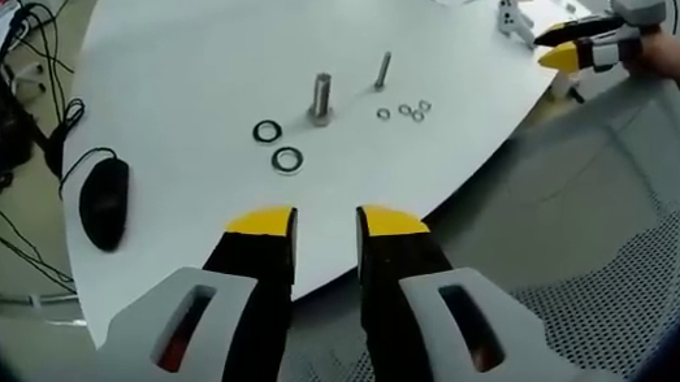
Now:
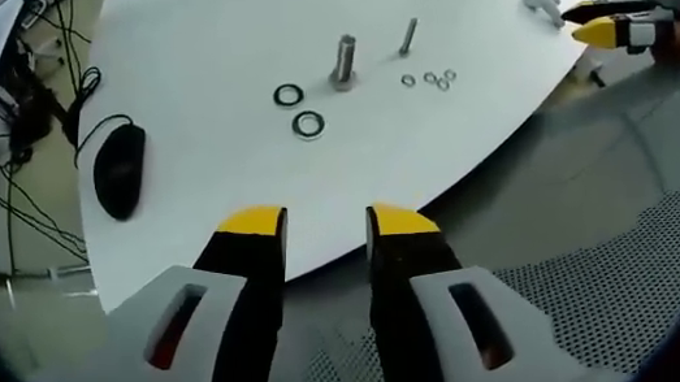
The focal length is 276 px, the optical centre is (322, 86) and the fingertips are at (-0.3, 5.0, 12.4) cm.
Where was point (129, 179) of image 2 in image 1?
[114, 212]
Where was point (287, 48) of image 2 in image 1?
[265, 85]
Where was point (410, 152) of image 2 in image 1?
[387, 183]
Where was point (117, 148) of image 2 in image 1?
[102, 181]
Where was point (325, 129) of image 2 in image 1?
[303, 164]
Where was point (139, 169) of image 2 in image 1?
[124, 202]
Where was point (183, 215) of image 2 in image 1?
[169, 247]
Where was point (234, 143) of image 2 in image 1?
[216, 178]
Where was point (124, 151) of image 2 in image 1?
[108, 184]
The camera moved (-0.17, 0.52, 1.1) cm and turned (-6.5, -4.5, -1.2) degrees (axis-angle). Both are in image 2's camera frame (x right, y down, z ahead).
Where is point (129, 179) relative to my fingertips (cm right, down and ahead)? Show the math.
Same point in image 1: (114, 212)
Lens distortion: too large to triangulate
Depth by eye ≈ 22.2 cm
Right of the camera ≈ -20.1 cm
Down from the camera ≈ 9.6 cm
Offset = (right, down, depth) - fingertips = (-20.1, 9.6, 22.2) - (-0.3, 5.0, 12.4) = (-19.8, 4.6, 9.8) cm
If I closed now, would that point be between the fingertips? no
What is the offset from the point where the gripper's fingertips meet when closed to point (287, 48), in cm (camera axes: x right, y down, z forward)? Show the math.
Same point in image 1: (265, 85)
Lens distortion: small
Corrected for the turn = (265, 85) rotated by (6.5, 4.5, 1.2) degrees = (287, 53)
Parallax in y = 53 - 48 = 5 px, too small to triangulate
Depth by eye ≈ 36.9 cm
Right of the camera = (x - centre x) · depth / focal length = (287 - 322) · 36.9 / 276 = -4.7 cm
Down from the camera = (y - centre y) · depth / focal length = (48 - 86) · 36.9 / 276 = -5.1 cm
Offset = (right, down, depth) - fingertips = (-4.7, -5.1, 36.9) - (-0.3, 5.0, 12.4) = (-4.4, -10.1, 24.5) cm
If I closed now, would that point be between the fingertips? no
